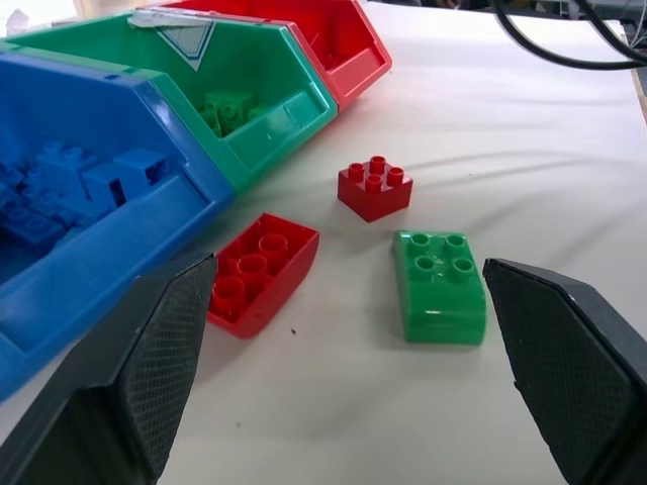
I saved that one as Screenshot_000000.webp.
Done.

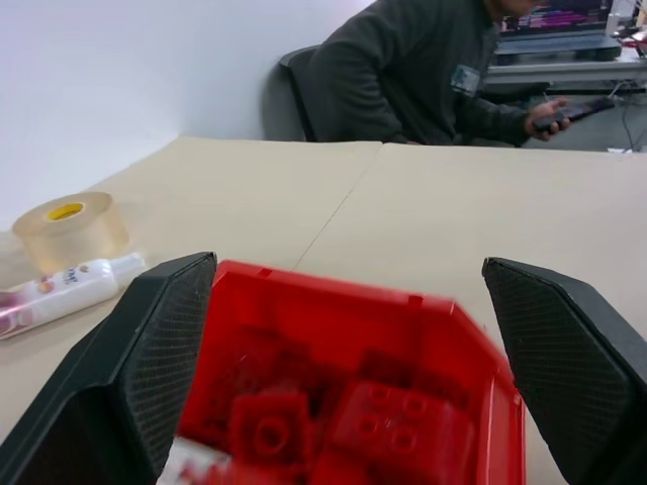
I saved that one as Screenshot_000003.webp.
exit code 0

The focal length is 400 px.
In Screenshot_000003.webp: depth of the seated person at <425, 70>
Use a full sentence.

Along the camera's viewing axis, the seated person at <425, 70> is 898 mm out.

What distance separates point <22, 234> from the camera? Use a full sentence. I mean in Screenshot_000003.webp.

Point <22, 234> has a depth from the camera of 384 mm.

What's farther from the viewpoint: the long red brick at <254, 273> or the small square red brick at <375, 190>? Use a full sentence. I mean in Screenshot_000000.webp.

Out of the long red brick at <254, 273> and the small square red brick at <375, 190>, the one further from the camera is the small square red brick.

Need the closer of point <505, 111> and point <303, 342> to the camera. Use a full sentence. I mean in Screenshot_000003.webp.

Of point <505, 111> and point <303, 342>, the shallower in depth is point <303, 342>.

